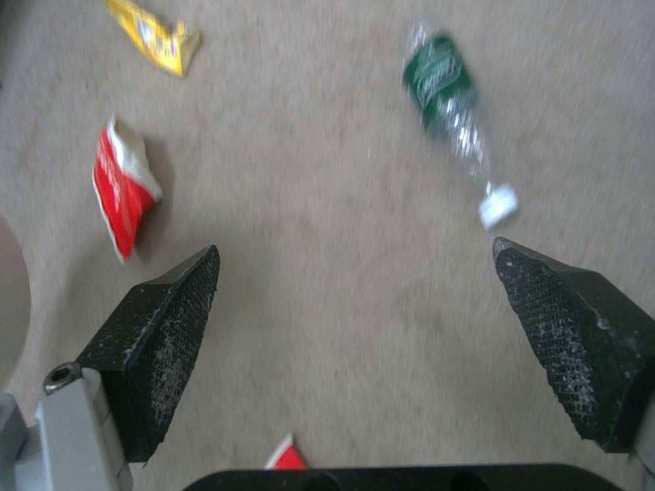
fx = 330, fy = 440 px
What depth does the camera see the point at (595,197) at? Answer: 26.9cm
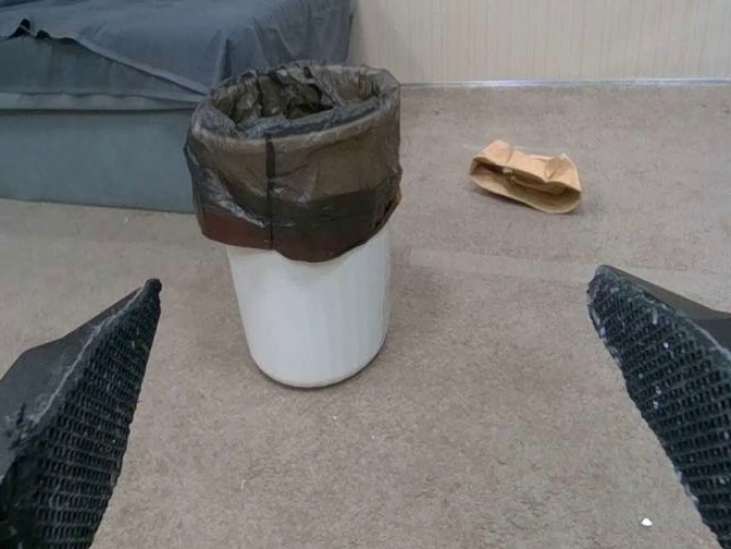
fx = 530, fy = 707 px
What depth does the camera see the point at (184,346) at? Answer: 74.2cm
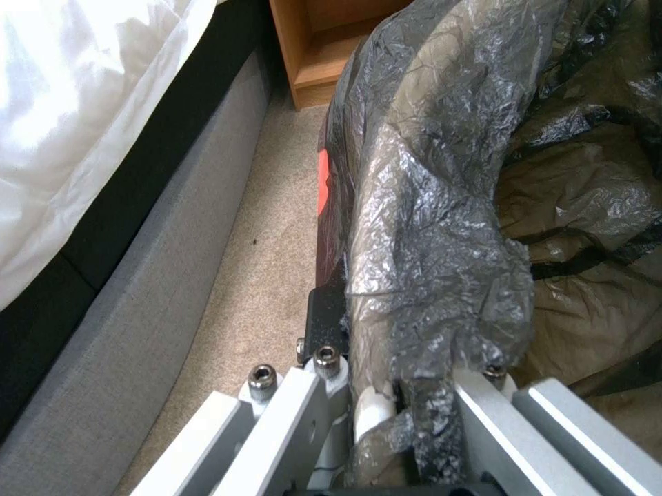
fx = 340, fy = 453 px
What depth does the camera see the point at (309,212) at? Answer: 71.9cm
